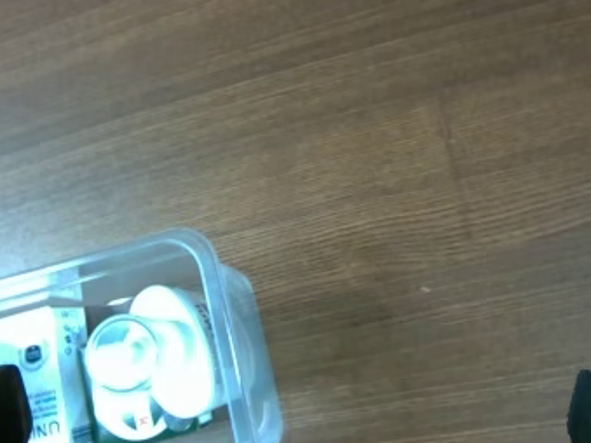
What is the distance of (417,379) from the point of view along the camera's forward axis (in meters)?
0.33

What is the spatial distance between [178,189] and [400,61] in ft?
0.55

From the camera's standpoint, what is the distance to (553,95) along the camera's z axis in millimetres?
332

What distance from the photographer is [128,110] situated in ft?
1.29

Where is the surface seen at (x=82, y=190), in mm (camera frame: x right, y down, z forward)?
(-145, -21, 391)

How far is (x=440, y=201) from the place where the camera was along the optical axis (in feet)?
1.11

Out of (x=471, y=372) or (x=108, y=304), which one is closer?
(x=471, y=372)

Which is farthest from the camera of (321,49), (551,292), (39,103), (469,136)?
(39,103)

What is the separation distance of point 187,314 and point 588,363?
216 mm

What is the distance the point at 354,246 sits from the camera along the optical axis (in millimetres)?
344

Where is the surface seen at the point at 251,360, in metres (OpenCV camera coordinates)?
(-0.025, 0.079, 0.332)

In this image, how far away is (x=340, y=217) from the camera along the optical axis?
1.144 feet

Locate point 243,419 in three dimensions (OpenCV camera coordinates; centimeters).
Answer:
(-2.2, 8.5, 25.1)

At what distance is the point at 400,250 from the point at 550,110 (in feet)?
0.41

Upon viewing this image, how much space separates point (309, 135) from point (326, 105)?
0.88 inches

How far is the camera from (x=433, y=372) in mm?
323

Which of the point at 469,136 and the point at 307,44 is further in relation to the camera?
the point at 307,44

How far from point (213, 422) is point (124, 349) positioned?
14.4cm

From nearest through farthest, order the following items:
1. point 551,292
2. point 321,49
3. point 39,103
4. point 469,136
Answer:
point 551,292 → point 469,136 → point 321,49 → point 39,103

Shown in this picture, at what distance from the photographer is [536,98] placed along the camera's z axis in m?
0.33

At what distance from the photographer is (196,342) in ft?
0.83

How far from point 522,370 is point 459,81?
175 millimetres
